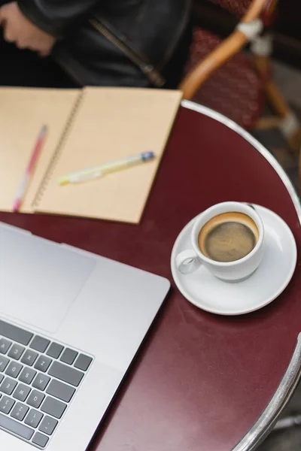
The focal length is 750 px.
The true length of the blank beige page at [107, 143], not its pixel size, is 21.0 centimetres.
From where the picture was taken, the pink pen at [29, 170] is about 106.0 centimetres away.
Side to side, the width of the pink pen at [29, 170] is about 0.9 centimetres.
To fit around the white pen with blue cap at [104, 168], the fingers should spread 1.3 centimetres.
